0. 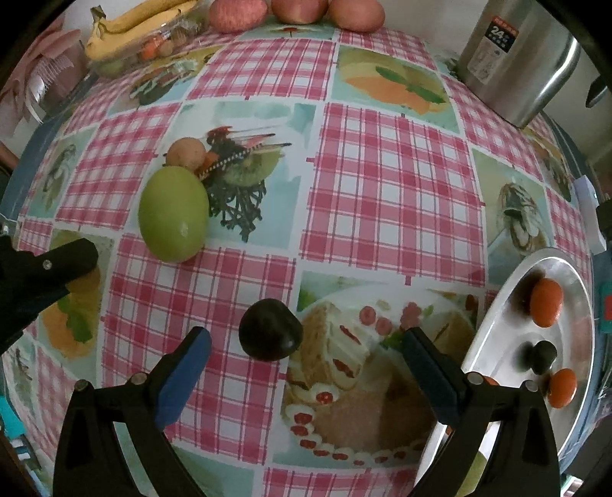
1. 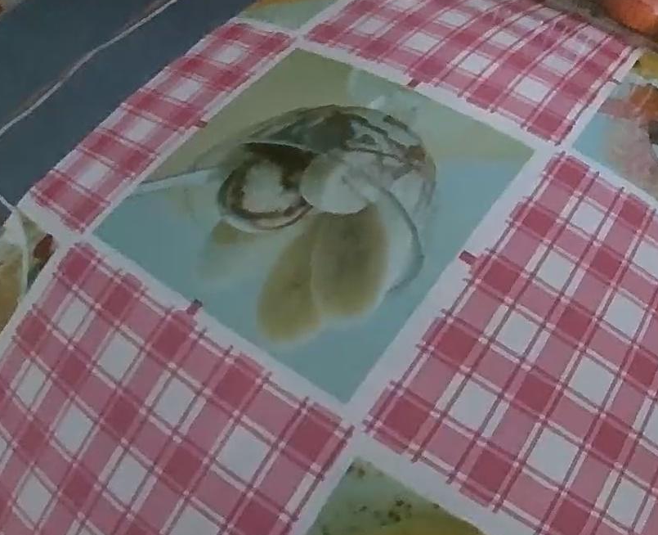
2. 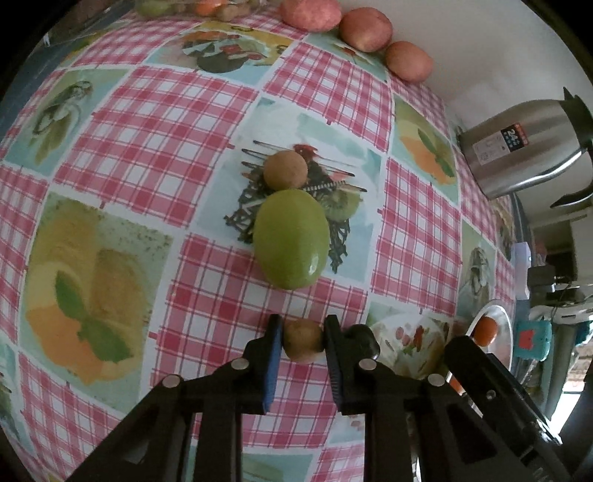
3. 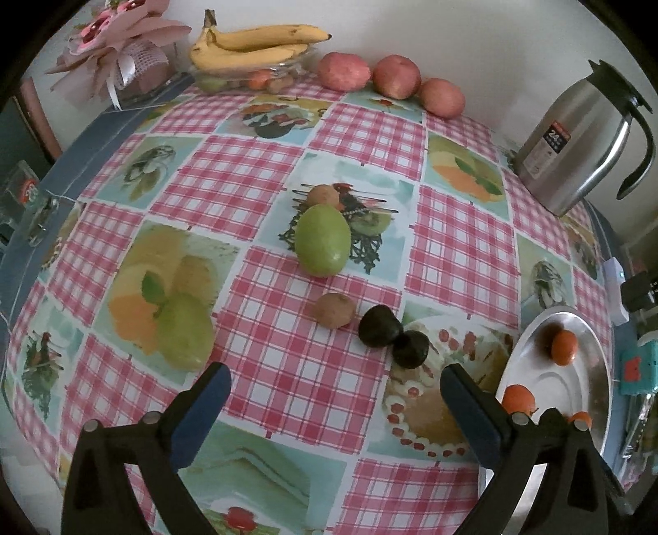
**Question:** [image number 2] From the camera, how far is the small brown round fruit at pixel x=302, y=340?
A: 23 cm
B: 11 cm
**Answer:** B

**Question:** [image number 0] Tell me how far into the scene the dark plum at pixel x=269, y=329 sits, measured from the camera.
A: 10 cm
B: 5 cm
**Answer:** A

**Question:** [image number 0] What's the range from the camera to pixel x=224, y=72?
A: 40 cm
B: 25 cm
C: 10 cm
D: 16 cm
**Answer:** D

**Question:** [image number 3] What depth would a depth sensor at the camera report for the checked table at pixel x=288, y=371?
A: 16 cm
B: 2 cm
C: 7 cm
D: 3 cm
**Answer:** A

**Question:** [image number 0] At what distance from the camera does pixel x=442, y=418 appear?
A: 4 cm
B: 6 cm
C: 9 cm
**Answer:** B

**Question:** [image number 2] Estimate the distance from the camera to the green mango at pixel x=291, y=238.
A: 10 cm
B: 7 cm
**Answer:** A

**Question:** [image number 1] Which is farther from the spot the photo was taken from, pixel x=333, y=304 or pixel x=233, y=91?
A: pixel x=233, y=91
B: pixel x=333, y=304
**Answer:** A

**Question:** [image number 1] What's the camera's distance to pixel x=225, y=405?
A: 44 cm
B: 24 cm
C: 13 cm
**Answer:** C

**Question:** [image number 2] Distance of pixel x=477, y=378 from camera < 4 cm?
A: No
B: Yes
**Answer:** A

